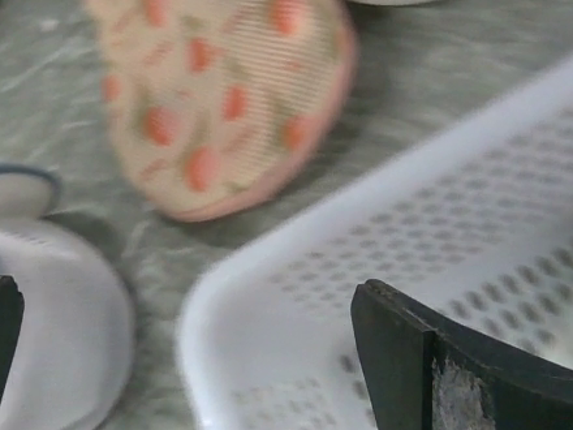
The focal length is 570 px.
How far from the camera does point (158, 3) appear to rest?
37.1 cm

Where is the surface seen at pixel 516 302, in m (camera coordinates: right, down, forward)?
(0.115, 0.045, 0.305)

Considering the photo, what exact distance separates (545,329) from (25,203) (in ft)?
1.007

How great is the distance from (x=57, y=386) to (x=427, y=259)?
0.204 metres

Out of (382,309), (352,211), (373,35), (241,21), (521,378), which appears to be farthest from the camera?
(373,35)

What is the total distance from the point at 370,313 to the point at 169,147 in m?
0.246

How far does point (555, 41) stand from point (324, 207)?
0.190 m

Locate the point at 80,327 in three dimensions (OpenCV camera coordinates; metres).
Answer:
(-0.114, 0.062, 0.299)

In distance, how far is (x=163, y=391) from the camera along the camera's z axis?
1.166 ft

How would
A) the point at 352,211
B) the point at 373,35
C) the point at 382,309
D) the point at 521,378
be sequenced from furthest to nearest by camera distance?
the point at 373,35
the point at 352,211
the point at 382,309
the point at 521,378

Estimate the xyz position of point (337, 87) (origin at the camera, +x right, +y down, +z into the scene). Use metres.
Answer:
(0.027, -0.070, 0.319)

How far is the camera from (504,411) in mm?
77

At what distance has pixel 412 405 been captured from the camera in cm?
10.9

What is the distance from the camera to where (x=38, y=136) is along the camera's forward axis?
17.32 inches

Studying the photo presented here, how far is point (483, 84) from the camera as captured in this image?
0.345 meters

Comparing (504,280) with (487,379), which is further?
(504,280)

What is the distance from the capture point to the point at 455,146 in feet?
0.767

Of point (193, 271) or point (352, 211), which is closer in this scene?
point (352, 211)

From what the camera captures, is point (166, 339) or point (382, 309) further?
point (166, 339)

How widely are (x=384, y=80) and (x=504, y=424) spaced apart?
1.014 ft

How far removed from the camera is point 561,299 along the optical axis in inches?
11.84

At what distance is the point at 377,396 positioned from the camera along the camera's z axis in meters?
0.132

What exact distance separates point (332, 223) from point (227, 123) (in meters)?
0.128
